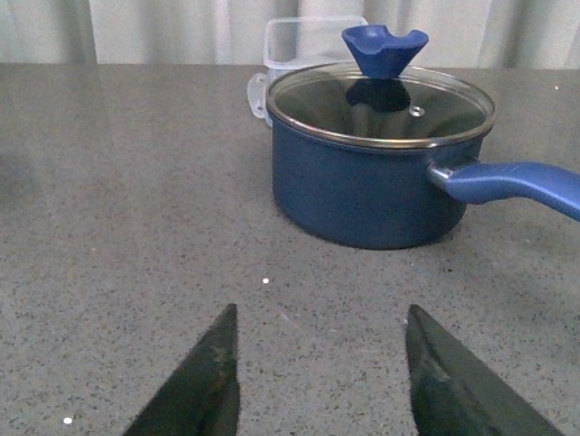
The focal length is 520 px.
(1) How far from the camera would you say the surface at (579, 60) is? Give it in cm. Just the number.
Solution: 78.9
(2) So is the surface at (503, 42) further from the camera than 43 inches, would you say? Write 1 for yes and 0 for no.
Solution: 0
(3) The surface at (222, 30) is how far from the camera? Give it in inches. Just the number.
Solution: 29.9
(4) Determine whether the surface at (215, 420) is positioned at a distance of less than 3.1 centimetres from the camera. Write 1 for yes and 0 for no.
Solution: 0
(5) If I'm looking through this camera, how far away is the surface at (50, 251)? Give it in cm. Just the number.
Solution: 37.4
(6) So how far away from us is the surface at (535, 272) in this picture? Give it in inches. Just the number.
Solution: 14.5
